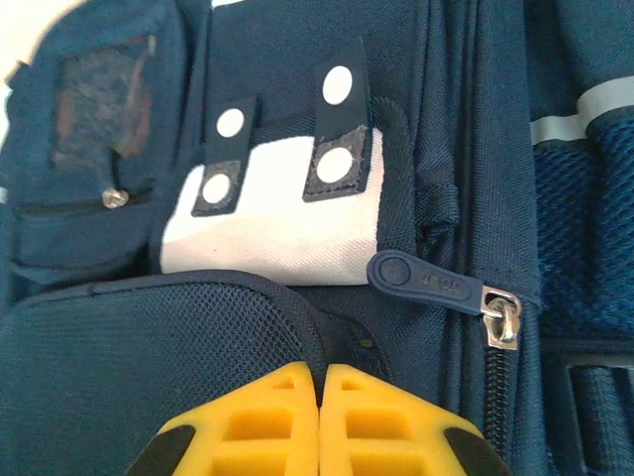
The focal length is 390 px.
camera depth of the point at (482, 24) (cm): 14.3
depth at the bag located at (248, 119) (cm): 17.5
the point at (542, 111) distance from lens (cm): 14.6
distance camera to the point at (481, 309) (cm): 10.6
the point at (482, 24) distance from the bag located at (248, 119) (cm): 10.1
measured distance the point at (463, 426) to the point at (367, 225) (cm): 7.4
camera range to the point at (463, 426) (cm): 6.4
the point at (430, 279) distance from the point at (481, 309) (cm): 1.6
